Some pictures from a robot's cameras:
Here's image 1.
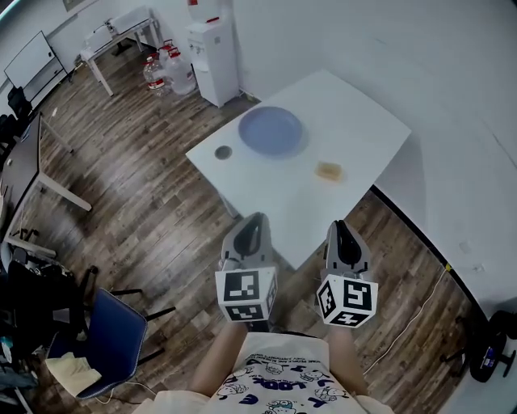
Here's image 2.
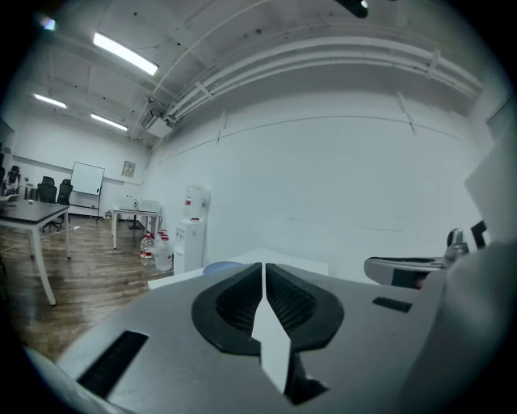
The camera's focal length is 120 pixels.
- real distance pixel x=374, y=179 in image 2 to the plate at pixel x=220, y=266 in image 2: 1.253 m
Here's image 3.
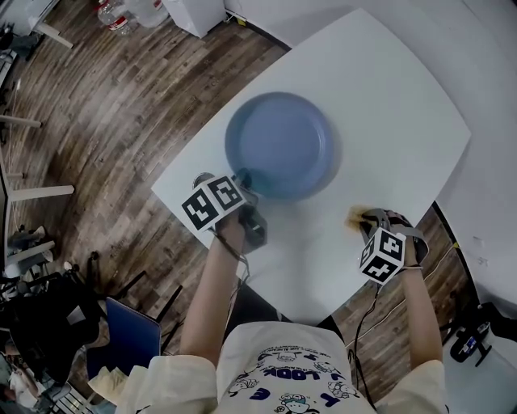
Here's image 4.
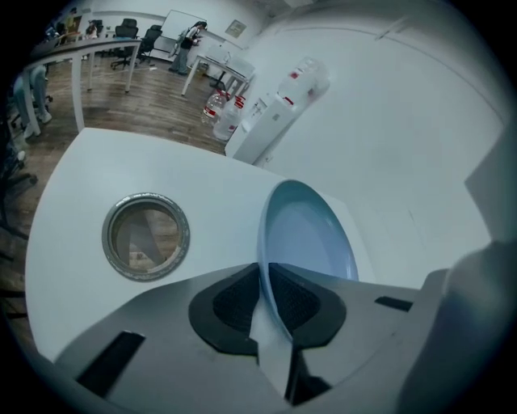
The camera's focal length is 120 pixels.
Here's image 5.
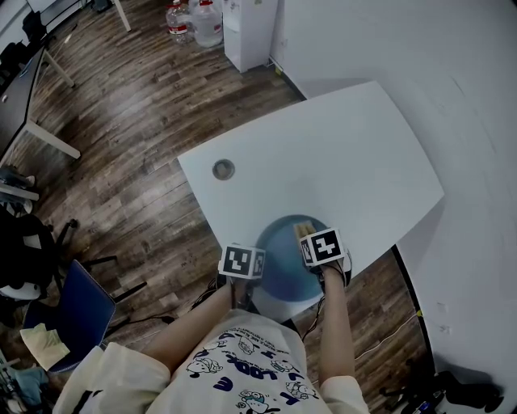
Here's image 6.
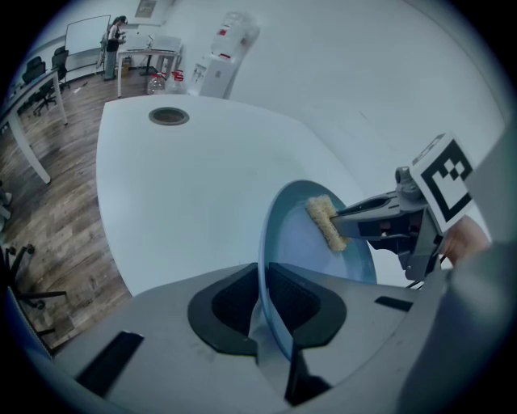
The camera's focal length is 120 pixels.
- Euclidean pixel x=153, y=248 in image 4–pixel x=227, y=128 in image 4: 1.689 m
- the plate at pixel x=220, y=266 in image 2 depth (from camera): 0.565 m
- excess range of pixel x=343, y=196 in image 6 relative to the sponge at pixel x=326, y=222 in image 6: 0.182 m
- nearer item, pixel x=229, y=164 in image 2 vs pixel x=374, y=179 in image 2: Pixel x=374, y=179 in image 2
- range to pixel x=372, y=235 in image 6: 0.114 m
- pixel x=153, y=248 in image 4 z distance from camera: 0.068 m
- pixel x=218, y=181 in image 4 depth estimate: 0.135 m
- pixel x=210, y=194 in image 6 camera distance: 0.123 m
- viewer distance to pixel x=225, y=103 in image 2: 1.814 m
